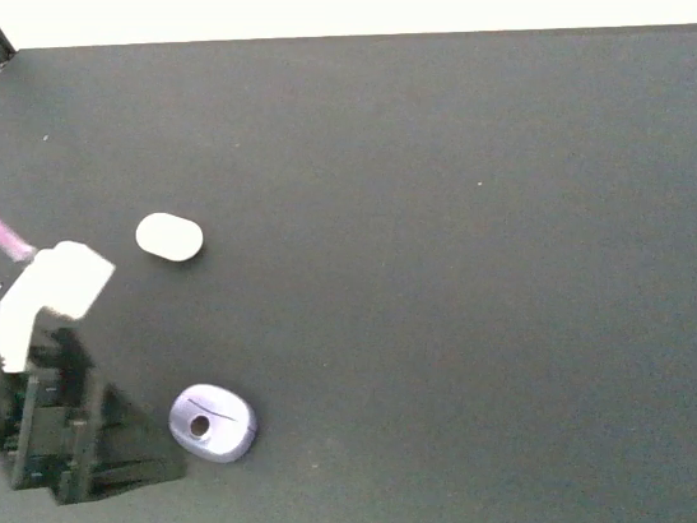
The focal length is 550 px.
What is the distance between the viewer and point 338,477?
36.1 centimetres

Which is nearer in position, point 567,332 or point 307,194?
point 567,332

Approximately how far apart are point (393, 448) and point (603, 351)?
15.2 cm

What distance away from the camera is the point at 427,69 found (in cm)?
59.2

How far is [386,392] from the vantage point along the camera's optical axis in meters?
0.390

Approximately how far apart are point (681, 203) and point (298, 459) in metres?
0.340

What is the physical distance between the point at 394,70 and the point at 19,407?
1.603 feet

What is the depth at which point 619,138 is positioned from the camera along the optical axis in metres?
0.497

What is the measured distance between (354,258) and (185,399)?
6.93 inches

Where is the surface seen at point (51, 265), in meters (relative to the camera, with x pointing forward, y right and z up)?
(0.290, -0.167, -0.003)

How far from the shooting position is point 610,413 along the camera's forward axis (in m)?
0.366

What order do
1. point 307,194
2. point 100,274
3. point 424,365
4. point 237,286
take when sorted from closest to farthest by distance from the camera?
1. point 100,274
2. point 424,365
3. point 237,286
4. point 307,194

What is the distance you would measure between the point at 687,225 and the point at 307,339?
0.948ft

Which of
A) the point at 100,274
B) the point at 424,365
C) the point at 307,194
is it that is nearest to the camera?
the point at 100,274

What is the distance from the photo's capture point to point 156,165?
572mm

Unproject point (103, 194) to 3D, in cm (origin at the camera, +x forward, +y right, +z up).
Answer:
(55.8, -26.1, 7.1)

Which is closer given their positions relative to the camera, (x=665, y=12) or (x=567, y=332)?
(x=567, y=332)

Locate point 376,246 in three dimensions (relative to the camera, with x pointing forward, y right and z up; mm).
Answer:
(465, 21, 12)

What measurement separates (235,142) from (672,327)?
41.1cm

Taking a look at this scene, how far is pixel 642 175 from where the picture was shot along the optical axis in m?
0.470

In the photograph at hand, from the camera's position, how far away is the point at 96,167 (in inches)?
23.04

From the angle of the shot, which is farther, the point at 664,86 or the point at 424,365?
the point at 664,86

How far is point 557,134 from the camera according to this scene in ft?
1.669
